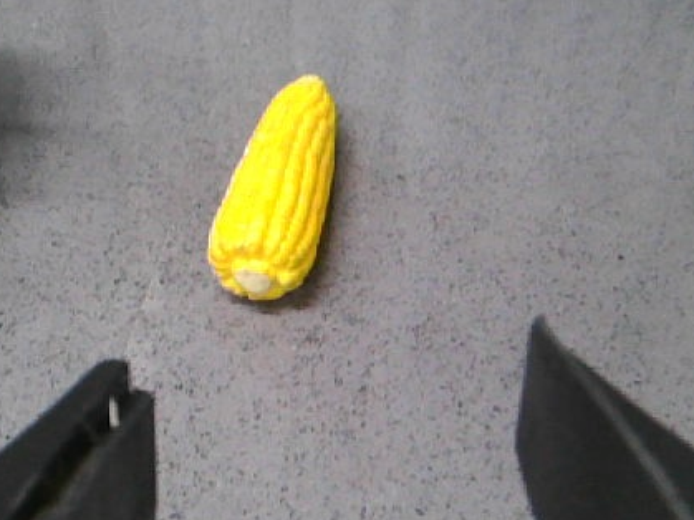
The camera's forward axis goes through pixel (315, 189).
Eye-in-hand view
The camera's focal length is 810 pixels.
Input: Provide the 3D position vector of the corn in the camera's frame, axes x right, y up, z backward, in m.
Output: (-0.021, -0.011, -0.382)
